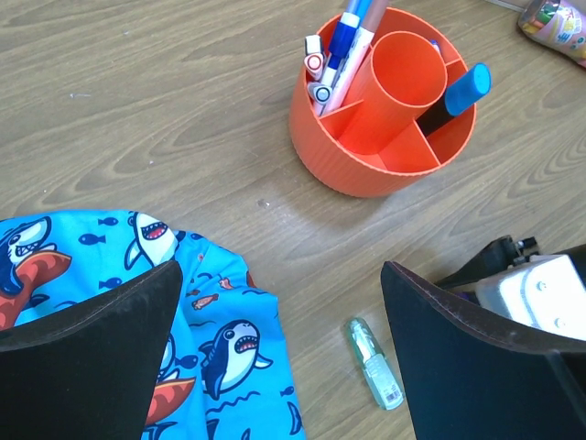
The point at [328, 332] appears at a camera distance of 33.3 cm.
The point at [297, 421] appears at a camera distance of 30.3 cm.
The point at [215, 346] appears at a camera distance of 29.6 cm.
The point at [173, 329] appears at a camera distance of 25.8 cm.
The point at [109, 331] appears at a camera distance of 9.4 cm.
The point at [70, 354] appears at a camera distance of 7.8 cm.
